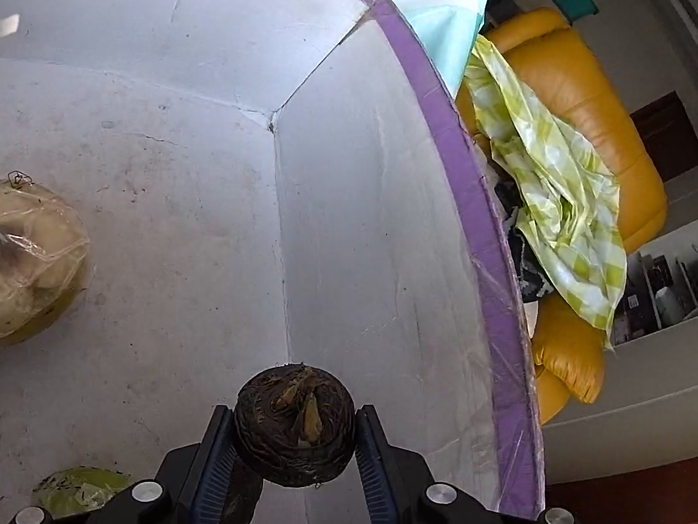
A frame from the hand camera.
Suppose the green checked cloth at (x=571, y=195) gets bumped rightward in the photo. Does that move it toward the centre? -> no
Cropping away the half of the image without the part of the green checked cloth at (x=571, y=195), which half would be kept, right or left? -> right
